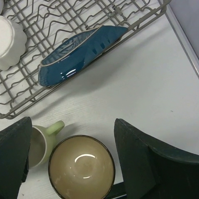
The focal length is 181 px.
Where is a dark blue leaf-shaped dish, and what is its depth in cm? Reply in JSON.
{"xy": [79, 54], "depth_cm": 32.3}
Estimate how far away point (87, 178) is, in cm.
38.9
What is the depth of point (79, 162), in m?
0.397
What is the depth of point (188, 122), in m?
0.381
